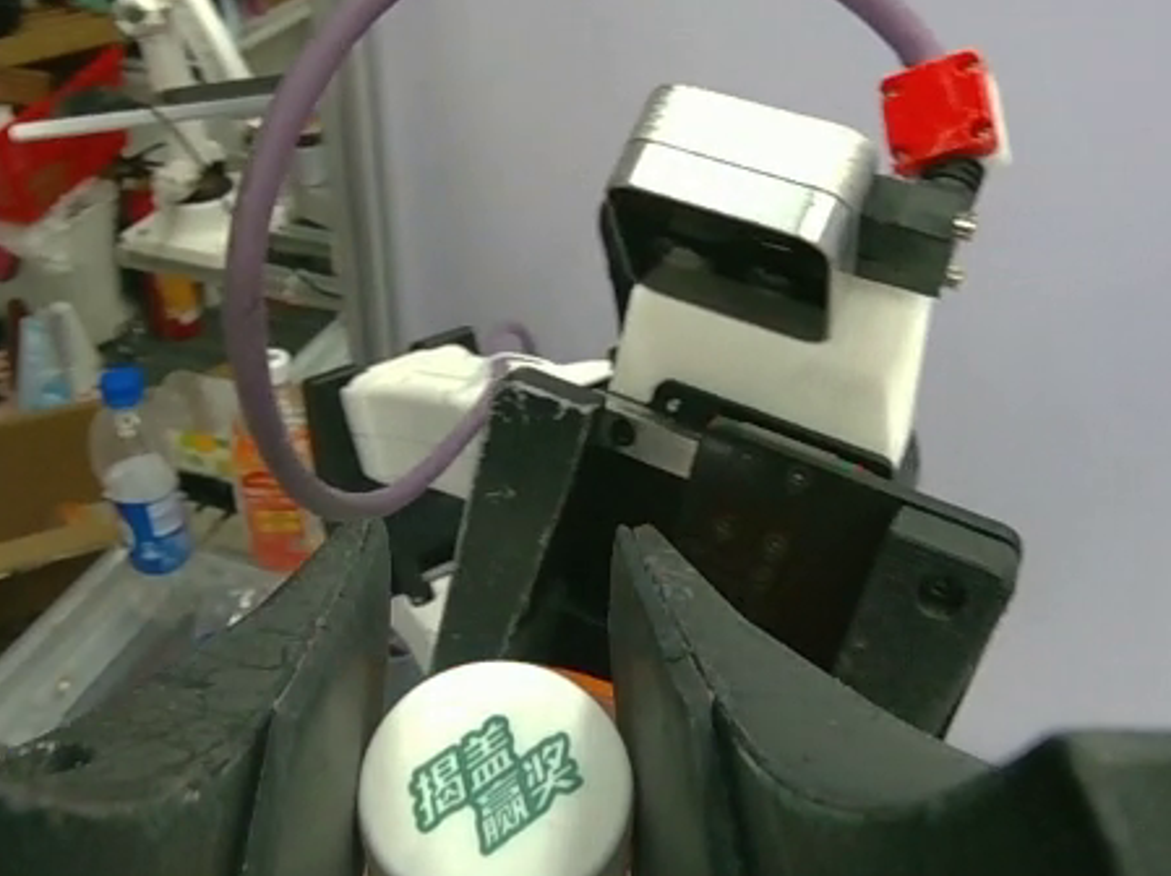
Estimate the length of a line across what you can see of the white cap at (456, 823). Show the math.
True size ≈ 2.7 cm
Edges: (359, 815), (624, 838)
Size in pixels = √((624 - 359)² + (838 - 815)²) = 266 px
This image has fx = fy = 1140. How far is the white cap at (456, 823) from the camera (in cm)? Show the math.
Depth = focal length · true size / size in pixels = 1140 · 2.7 / 266 = 11.6 cm
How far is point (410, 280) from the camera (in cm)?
75.7
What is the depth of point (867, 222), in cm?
19.0
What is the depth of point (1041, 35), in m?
0.53
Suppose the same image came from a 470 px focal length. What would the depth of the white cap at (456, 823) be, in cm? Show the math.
Depth = focal length · true size / size in pixels = 470 · 2.7 / 266 = 4.8 cm
